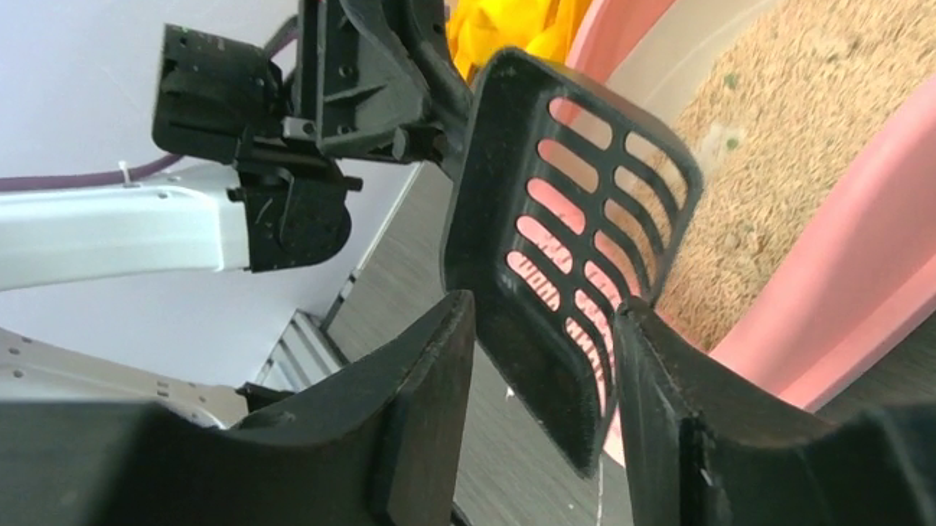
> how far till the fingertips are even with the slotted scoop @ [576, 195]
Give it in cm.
Something like 6.1 centimetres.
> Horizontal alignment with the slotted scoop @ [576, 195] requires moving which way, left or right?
Right, judging by the image.
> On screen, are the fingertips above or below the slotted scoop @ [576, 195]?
In the picture, the fingertips are below the slotted scoop @ [576, 195].
